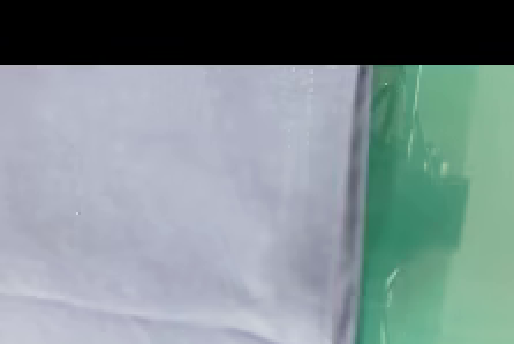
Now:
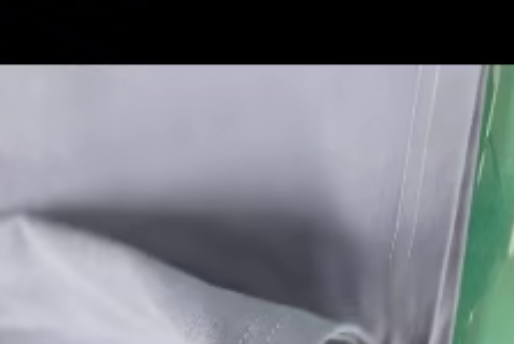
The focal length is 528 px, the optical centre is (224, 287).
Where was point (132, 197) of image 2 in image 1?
out of view
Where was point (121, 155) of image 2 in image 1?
out of view
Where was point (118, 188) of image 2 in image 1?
out of view
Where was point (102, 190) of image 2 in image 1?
out of view
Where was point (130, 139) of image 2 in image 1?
out of view
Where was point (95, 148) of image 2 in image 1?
out of view
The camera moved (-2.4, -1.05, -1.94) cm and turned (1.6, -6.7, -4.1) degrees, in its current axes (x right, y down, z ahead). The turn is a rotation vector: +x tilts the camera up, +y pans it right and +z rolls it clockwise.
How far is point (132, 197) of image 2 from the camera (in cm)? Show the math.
Same point in image 1: out of view, so can't triangulate
Estimated depth ≈ 24.5 cm
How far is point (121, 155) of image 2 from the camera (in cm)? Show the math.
Same point in image 1: out of view, so can't triangulate
Estimated depth ≈ 24.0 cm
